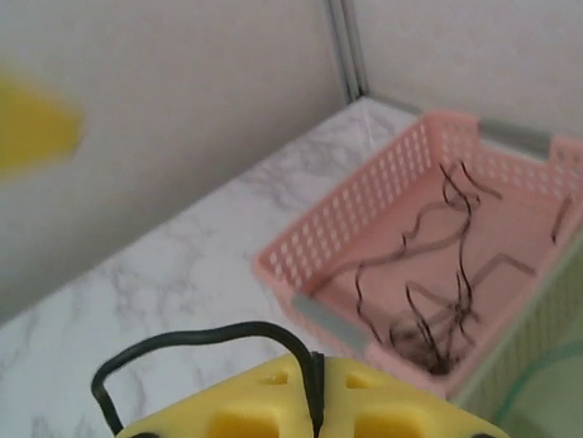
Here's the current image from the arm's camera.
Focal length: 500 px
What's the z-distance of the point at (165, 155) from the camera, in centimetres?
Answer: Looks like 70.5 cm.
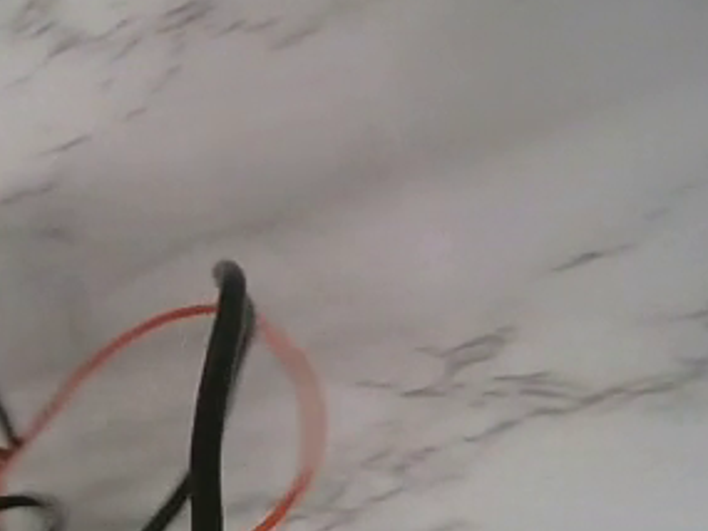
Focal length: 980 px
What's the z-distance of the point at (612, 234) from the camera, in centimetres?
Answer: Looks like 18.5 cm.
